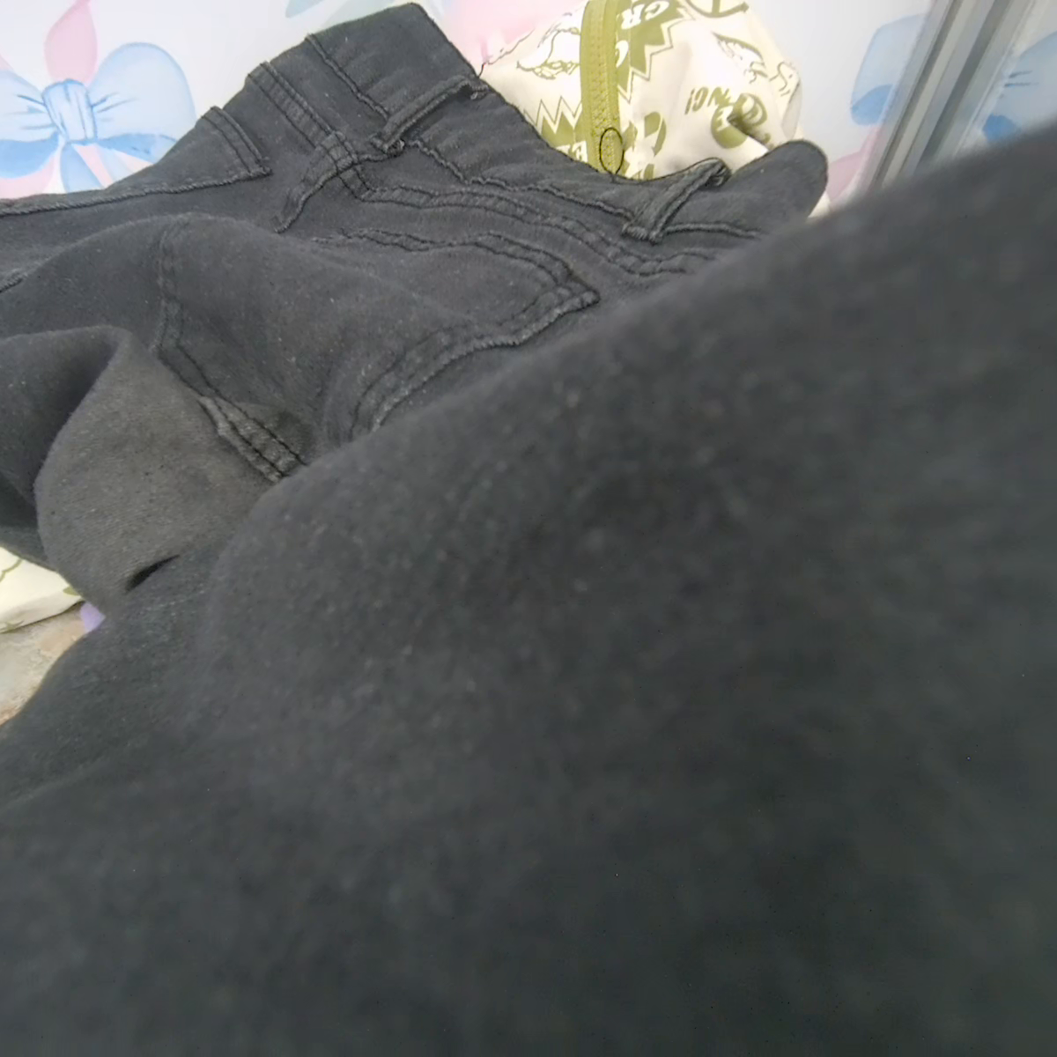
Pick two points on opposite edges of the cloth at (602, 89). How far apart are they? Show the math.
Physical size ≈ 13.5 cm
Edges: (496, 89), (799, 89)
Apparent size = 799 - 496 = 303 px
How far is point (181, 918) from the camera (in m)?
0.05
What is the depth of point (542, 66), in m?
0.28
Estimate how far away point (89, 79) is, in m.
0.34
